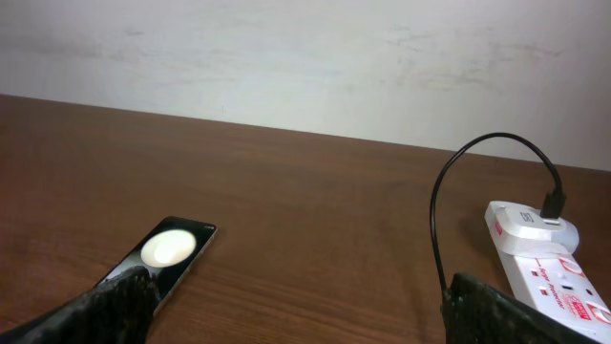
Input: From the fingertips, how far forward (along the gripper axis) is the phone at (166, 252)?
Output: The phone at (166, 252) is 0.189 m ahead.
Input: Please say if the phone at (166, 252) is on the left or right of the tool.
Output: The answer is left.
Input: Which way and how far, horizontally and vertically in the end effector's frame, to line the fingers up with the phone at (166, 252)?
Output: Go 0.146 m to the left and 0.143 m down.
